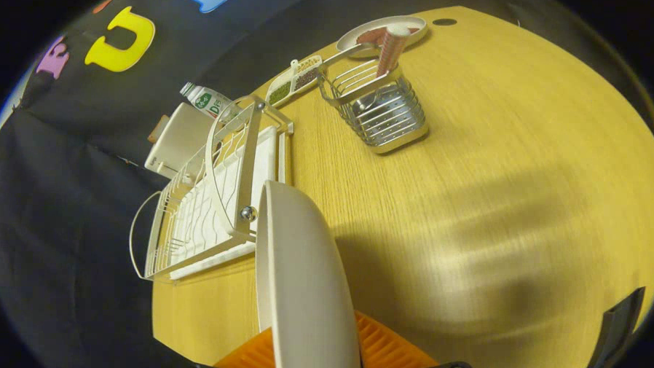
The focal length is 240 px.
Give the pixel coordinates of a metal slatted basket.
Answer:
[383,113]

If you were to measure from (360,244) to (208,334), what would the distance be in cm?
33.2

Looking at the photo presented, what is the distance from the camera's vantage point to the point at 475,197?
7.19 inches

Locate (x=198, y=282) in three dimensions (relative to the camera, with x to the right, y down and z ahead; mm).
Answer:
(-249, 204, 371)

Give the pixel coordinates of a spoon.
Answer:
[391, 51]

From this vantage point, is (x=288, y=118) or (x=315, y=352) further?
(x=288, y=118)

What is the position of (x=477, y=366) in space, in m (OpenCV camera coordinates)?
(0.123, 0.159, 0.103)

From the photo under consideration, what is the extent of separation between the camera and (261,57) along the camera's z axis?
0.618m

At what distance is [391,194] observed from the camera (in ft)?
0.778

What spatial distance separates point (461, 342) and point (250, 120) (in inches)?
14.54

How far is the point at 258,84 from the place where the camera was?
27.78 inches

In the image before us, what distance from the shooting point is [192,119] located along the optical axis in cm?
53.4

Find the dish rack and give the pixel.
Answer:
[215,192]

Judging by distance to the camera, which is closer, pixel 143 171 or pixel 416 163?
pixel 416 163

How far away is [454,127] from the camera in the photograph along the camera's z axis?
228mm

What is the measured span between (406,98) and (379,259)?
17.2cm

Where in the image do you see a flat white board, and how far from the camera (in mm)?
[179,139], 470 mm

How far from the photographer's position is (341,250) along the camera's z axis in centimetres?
23.9

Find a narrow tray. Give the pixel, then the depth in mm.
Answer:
(295, 81), 477 mm

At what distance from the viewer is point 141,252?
744 mm

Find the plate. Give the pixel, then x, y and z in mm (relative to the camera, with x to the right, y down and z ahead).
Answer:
[304, 298], at (-8, 44, 72)

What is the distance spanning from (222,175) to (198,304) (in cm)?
29.6

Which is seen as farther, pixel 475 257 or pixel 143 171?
pixel 143 171
